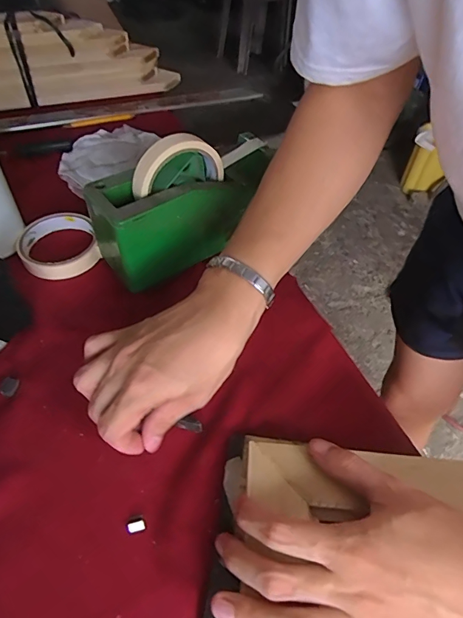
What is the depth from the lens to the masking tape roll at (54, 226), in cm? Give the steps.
Edge pixels: (15, 248), (99, 248)
Actual size across the view: about 9.2 cm
Size in the image = 99 - 15 = 84 px
Focal length: about 410 px
Distance from the camera = focal length * actual size / size in the image = 410 * 9.2 / 84 = 44.9 cm
